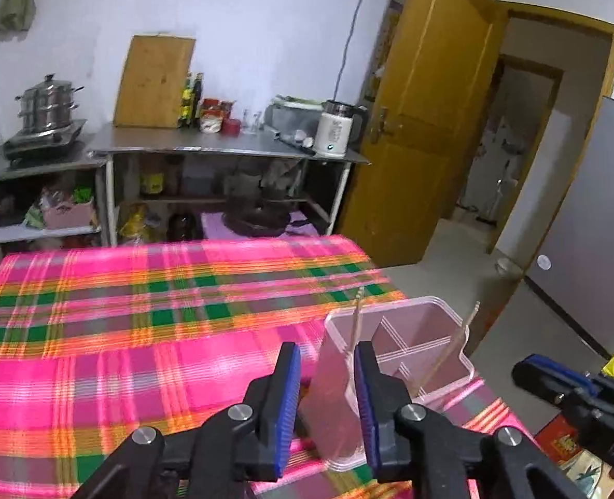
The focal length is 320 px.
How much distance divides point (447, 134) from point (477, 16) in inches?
30.93

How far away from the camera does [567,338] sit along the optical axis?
81.4cm

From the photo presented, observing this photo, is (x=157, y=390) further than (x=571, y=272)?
No

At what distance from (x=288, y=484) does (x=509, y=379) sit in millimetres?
1201

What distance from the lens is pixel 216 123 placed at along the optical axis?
1353 millimetres

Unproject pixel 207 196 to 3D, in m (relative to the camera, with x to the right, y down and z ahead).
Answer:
(-0.493, -0.262, 1.508)

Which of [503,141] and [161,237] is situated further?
[503,141]

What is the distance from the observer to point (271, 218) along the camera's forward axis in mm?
1458

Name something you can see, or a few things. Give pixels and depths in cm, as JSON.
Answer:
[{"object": "tiled floor", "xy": [463, 259], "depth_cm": 252.2}, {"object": "pale pink utensil holder", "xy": [399, 358], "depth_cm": 27.7}, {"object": "pink plaid tablecloth", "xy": [126, 347], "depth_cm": 34.4}]

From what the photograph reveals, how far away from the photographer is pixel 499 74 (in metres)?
2.570

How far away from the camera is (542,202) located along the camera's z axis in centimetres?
229.5

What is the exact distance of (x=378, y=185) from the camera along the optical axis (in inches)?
65.01

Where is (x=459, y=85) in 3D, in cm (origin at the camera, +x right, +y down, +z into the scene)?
(84.7, -95.9, 150.1)

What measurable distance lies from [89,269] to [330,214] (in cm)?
123.4

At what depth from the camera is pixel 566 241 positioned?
83.8 cm

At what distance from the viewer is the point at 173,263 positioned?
0.518 metres

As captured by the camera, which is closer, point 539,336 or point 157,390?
point 157,390

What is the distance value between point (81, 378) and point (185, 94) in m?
1.364
